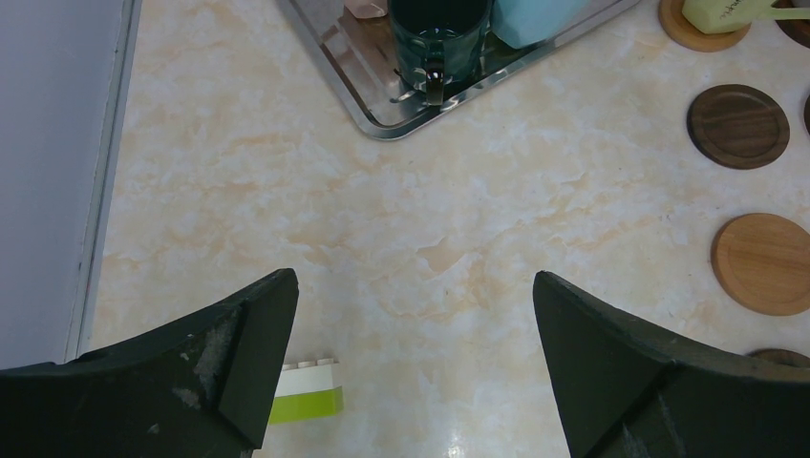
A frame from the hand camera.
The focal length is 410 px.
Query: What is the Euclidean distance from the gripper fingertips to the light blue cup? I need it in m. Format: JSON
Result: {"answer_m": 0.326}
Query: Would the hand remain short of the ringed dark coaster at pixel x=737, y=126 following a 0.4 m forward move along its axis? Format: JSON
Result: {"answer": false}
